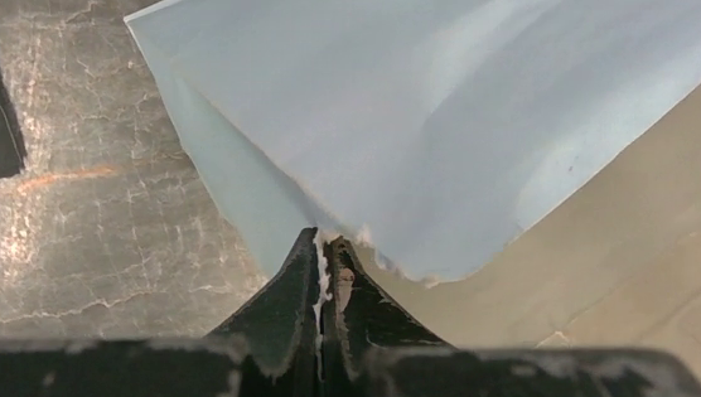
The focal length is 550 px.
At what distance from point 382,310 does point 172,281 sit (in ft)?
0.951

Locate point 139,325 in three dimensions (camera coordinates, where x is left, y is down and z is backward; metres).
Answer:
(0.137, 0.082, -0.352)

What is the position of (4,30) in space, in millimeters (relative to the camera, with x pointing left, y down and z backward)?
(189, -91, -284)

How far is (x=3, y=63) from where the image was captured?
288 mm

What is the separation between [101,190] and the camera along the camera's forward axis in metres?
0.323

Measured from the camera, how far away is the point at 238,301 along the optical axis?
373 mm

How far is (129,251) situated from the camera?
33.8 cm

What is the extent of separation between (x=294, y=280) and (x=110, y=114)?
0.834ft

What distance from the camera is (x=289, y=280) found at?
10.7cm

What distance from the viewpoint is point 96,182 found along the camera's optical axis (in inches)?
12.62

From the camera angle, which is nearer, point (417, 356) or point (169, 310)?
point (417, 356)

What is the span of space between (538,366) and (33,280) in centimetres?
35.3

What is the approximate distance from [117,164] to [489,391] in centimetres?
32.7

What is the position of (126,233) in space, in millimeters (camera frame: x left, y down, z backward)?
(139, 22, -334)

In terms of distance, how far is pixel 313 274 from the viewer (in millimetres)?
110

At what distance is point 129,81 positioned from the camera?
1.029ft

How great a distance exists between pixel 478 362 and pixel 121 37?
324 millimetres

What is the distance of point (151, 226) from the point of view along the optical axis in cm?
33.9

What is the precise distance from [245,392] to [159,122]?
0.314 metres

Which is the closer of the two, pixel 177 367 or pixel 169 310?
pixel 177 367
